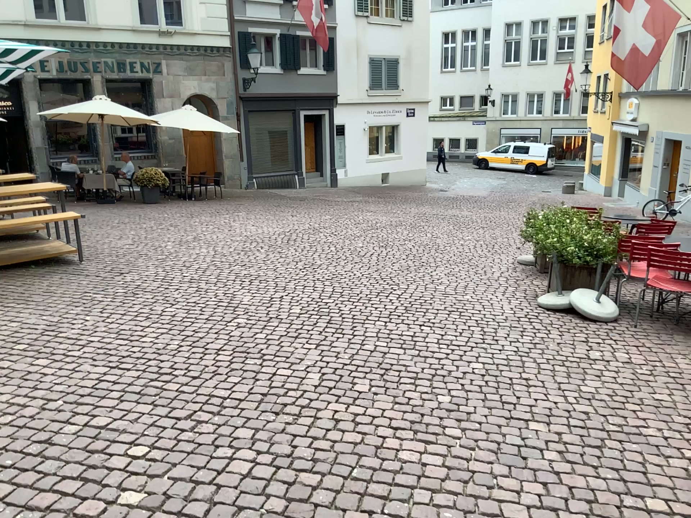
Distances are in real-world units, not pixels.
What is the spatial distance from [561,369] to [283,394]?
2086 mm

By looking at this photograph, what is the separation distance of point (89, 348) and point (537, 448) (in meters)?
3.28

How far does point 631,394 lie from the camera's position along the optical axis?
385 cm

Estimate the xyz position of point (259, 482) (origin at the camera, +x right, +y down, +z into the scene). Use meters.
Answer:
(-0.37, 1.02, 2.62)

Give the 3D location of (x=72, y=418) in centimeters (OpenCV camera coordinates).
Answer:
(-149, 89, 320)

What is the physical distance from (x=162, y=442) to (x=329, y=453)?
0.86 meters

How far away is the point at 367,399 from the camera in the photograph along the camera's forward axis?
11.9ft

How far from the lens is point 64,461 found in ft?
9.00

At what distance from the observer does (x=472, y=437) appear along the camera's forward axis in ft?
10.3

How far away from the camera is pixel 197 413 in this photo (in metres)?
3.33

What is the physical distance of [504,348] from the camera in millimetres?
4711

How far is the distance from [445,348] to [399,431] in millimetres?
1601

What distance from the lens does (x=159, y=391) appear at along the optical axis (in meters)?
3.61

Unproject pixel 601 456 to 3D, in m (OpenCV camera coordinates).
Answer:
(1.37, 1.03, 2.99)

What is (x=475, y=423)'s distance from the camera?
131 inches

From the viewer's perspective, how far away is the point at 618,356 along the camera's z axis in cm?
459
